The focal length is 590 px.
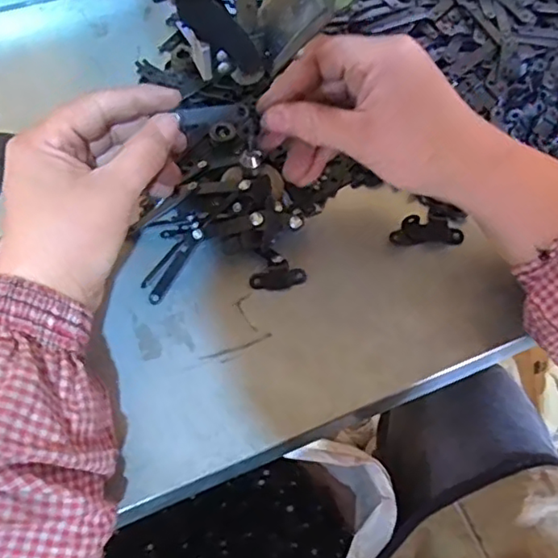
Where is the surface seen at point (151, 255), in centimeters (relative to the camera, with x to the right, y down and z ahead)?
(-7.9, -1.5, 36.5)

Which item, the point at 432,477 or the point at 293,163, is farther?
the point at 432,477

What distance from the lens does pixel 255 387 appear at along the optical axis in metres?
0.329

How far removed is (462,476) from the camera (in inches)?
19.75

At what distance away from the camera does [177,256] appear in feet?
1.176

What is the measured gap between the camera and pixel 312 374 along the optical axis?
33.4 centimetres

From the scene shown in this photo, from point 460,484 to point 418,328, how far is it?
0.724 ft

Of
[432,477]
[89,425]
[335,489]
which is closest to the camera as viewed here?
[89,425]

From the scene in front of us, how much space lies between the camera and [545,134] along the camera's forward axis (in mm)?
404

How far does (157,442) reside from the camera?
31.2 cm

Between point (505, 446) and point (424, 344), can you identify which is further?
point (505, 446)

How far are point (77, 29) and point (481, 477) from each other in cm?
49.2

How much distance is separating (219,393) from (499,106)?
0.273 m

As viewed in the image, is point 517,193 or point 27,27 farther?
point 27,27

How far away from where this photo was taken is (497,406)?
1.718 feet

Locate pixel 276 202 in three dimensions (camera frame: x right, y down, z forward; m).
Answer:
(-0.002, -0.047, 0.366)

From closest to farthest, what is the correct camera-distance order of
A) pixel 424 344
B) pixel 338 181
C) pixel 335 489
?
pixel 424 344, pixel 338 181, pixel 335 489

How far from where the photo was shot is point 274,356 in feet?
1.111

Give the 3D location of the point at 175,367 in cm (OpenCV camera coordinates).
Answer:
(-5.8, 5.0, 33.3)

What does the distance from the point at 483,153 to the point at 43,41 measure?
1.146 ft

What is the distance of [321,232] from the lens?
1.253ft

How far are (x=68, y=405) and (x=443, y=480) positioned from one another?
0.357 metres

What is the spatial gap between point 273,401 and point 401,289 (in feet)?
0.341
